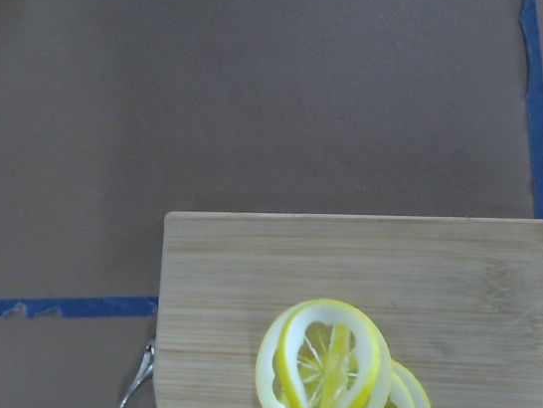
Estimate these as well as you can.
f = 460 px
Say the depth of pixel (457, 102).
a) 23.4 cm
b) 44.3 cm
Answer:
a)
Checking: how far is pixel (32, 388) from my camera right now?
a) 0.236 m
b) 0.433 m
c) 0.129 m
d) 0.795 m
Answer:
a)
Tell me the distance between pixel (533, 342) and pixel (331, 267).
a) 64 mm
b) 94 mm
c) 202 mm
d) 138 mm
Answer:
b)
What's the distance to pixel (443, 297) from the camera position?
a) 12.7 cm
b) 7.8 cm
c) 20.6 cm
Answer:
c)
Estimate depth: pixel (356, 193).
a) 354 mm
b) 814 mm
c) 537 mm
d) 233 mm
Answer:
d)
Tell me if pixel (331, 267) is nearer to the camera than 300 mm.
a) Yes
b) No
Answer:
a)
